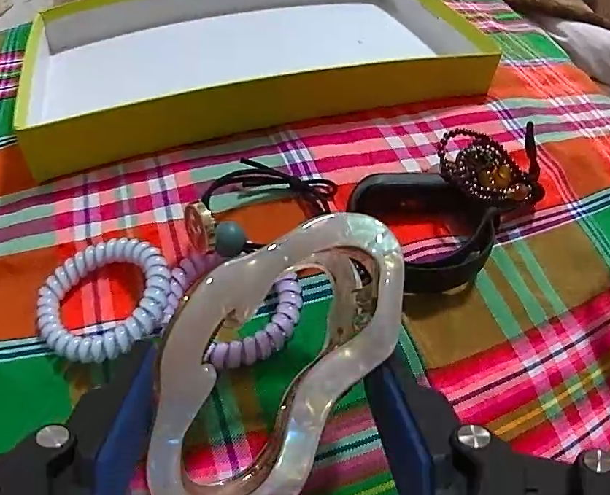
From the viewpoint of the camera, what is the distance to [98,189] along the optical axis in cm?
19.0

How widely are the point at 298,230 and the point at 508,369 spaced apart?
0.342ft

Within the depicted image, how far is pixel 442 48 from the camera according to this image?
0.944 ft

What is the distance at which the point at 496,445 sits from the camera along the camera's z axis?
0.077 meters

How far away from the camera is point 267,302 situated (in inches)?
6.46

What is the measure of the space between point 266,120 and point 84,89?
120 mm

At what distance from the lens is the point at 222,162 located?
20.6 cm

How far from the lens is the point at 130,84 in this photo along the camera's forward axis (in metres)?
0.240

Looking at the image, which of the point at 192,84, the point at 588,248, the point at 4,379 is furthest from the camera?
the point at 192,84

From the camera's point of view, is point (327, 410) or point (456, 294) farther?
point (456, 294)

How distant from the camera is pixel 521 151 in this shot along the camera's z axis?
0.765 ft

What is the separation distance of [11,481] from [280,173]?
0.164m

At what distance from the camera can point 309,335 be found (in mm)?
160

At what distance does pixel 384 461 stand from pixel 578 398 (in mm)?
87

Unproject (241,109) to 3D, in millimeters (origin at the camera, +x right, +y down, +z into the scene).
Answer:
(-30, -66, 205)

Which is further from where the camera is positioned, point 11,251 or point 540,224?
point 540,224

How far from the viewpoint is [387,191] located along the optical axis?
18.5cm

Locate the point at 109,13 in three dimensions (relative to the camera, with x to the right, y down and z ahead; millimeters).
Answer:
(-135, -167, 266)

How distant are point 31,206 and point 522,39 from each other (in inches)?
15.36

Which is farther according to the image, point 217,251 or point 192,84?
point 192,84

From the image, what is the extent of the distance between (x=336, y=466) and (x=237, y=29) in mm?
276

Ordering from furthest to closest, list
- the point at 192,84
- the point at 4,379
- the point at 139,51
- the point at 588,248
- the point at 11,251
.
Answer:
the point at 139,51, the point at 192,84, the point at 588,248, the point at 11,251, the point at 4,379

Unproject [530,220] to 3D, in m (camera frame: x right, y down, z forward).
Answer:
(0.113, -0.013, 0.204)
